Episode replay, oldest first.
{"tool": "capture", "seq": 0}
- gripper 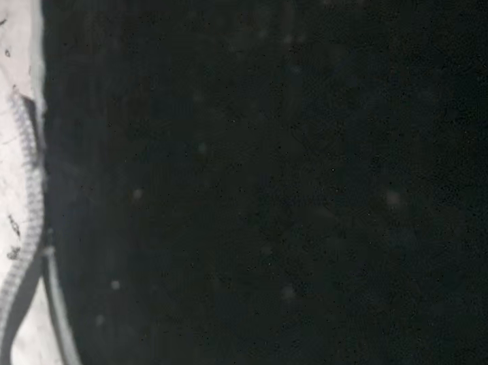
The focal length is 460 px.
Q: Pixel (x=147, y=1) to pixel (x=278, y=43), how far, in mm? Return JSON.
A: {"result_mm": 25}
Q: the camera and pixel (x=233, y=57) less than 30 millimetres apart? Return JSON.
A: {"result": false}
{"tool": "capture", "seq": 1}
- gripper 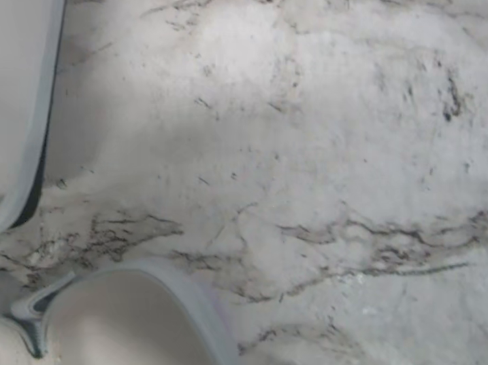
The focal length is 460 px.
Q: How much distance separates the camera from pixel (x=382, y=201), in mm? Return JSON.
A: {"result_mm": 229}
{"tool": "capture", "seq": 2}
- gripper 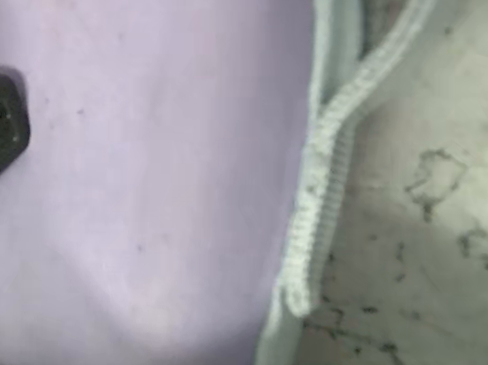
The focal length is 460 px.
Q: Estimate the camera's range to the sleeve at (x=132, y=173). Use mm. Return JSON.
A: {"result_mm": 76}
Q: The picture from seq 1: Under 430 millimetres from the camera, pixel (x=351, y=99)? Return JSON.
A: {"result": true}
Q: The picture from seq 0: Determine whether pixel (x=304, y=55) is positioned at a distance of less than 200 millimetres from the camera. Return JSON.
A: {"result": true}
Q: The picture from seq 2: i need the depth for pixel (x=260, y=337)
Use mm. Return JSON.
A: {"result_mm": 77}
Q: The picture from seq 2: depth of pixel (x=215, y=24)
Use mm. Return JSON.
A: {"result_mm": 74}
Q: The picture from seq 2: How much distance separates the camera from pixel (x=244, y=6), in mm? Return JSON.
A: {"result_mm": 74}
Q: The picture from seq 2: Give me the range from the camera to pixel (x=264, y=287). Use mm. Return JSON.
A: {"result_mm": 77}
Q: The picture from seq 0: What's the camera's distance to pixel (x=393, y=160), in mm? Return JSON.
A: {"result_mm": 83}
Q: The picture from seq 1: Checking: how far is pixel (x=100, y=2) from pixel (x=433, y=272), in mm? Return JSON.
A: {"result_mm": 181}
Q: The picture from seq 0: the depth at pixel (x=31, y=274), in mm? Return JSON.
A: {"result_mm": 86}
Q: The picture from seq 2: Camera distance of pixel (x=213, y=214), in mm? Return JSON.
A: {"result_mm": 74}
